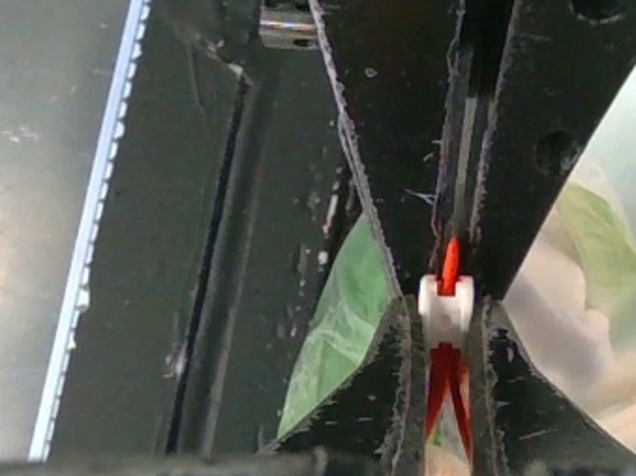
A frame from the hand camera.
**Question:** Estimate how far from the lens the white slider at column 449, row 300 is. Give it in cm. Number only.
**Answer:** 13.6

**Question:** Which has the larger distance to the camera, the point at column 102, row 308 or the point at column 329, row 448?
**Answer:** point at column 102, row 308

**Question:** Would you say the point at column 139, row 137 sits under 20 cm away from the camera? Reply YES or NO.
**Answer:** NO

